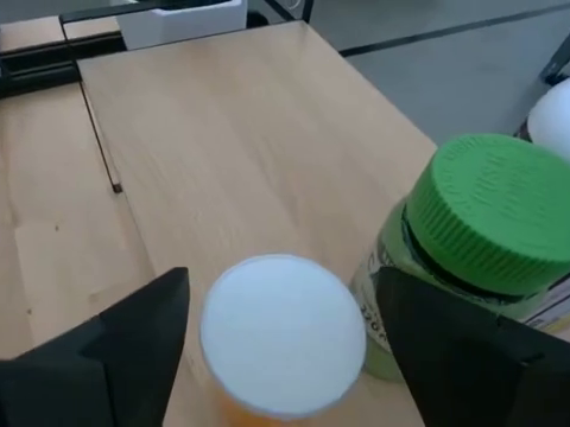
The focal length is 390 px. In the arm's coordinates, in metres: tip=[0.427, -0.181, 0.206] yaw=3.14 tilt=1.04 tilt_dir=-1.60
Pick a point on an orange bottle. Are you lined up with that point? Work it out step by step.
Orange bottle: at (278, 338)
Where the gripper would land if lowered vertically: (281, 285)
Gap right in the picture: about -0.001 m
Gap up in the picture: about -0.016 m
Picture right, in the arm's axes = (cos(yaw), sin(yaw)) = (cos(3.14), sin(3.14)) = (-1.000, 0.002)
Picture up, in the arm's axes = (-sin(yaw), cos(yaw)) = (-0.002, -1.000)
Move = gap right * picture right + gap up * picture up = -0.001 * (-1.000, 0.002) + (-0.016) * (-0.002, -1.000) = (0.001, 0.016) m
Goal = tip + move = (0.427, -0.181) + (0.001, 0.016) = (0.428, -0.165) m
Length of the move = sqrt(0.001^2 + 0.016^2) = 0.016 m
Lined up (within 0.02 m)? 0.016 < 0.02, so yes
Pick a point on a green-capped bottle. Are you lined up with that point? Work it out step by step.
Green-capped bottle: at (493, 237)
Where the gripper would land if lowered vertically: (281, 285)
Gap right in the picture: about 0.047 m
Gap up in the picture: about -0.002 m
Picture right, in the arm's axes = (cos(yaw), sin(yaw)) = (cos(3.14), sin(3.14)) = (-1.000, 0.002)
Picture up, in the arm's axes = (-sin(yaw), cos(yaw)) = (-0.002, -1.000)
Move = gap right * picture right + gap up * picture up = 0.047 * (-1.000, 0.002) + (-0.002) * (-0.002, -1.000) = (-0.047, 0.002) m
Goal = tip + move = (0.427, -0.181) + (-0.047, 0.002) = (0.380, -0.179) m
Length of the move = sqrt((-0.047)^2 + 0.002^2) = 0.047 m
Lined up (within 0.02 m)? 0.047 >= 0.02, so no
